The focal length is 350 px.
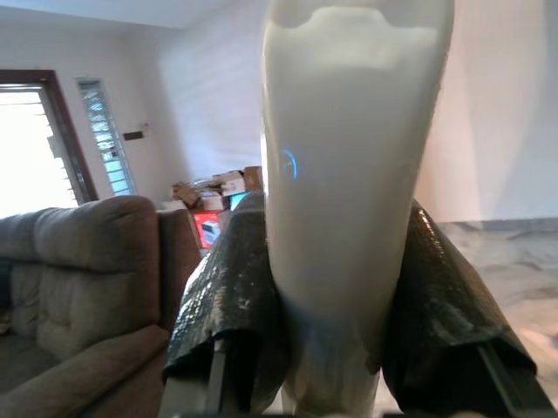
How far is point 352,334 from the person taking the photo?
0.202 feet

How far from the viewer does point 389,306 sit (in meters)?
0.062

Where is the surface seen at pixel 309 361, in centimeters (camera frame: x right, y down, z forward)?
(0.5, 2.8, 6.3)

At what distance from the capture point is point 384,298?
6.0cm

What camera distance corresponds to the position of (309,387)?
0.064 metres

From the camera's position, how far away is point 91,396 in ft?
2.760

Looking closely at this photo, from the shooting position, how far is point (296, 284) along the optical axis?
0.057 m

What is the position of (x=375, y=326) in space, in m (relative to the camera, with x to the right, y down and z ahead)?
(0.017, 0.022, 0.063)

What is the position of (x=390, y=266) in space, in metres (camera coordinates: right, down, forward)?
(0.018, 0.010, 0.057)

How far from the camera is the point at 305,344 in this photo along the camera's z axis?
2.43 inches

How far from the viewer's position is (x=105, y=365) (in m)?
0.885

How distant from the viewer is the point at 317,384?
6.4 cm
